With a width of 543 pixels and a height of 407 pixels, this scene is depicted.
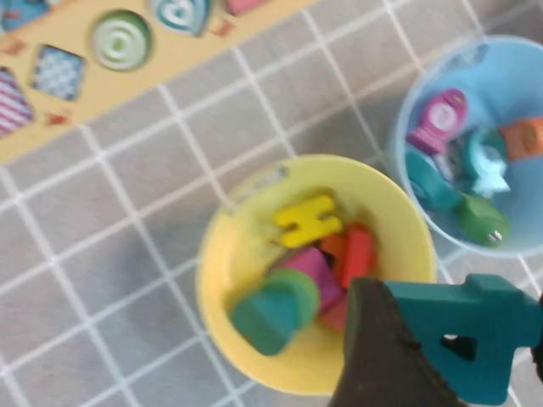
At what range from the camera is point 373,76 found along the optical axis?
30.5 centimetres

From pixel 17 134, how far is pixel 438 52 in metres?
0.242

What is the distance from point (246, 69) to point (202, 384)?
17.8cm

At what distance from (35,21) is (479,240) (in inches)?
10.71

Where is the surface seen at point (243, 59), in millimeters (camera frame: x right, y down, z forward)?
(-17, -86, 298)

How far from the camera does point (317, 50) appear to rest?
303mm

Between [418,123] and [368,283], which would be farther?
[418,123]

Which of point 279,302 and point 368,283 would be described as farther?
point 279,302

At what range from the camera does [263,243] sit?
294mm

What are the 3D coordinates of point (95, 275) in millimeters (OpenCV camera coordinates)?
(-95, 36, 277)

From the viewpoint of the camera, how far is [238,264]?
11.42 inches

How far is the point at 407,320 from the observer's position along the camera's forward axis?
113 millimetres

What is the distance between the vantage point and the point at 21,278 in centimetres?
27.2

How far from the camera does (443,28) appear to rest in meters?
0.310

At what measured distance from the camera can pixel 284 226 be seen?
29.6 centimetres

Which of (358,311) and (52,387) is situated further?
(52,387)

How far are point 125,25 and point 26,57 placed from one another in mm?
55
